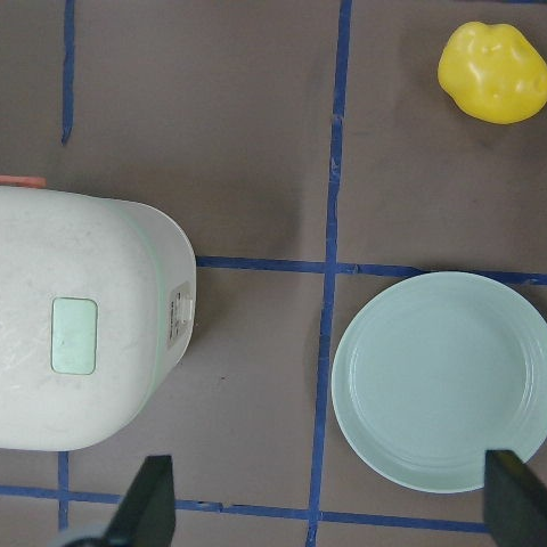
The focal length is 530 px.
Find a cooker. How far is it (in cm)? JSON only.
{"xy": [34, 286], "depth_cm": 30.9}
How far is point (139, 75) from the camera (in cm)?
47.6
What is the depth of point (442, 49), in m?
0.460
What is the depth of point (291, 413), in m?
0.505
